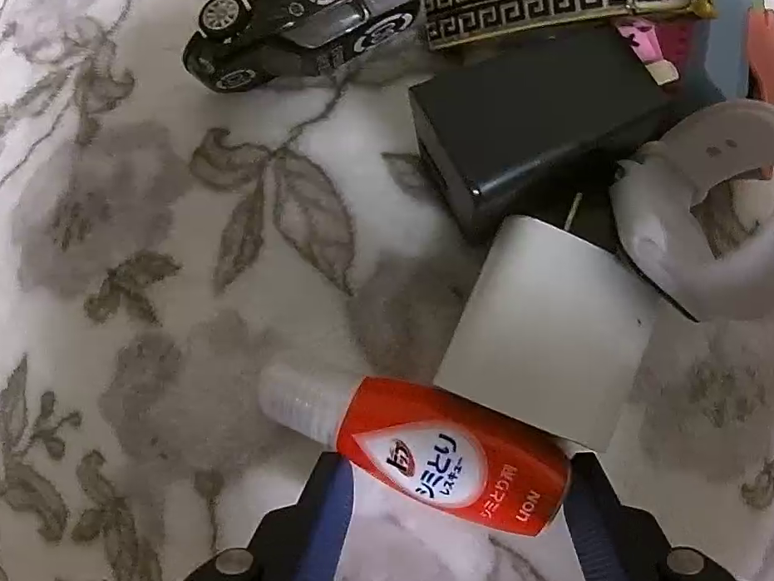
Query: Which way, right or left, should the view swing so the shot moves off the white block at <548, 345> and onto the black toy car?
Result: left
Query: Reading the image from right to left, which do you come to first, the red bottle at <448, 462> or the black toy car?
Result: the red bottle
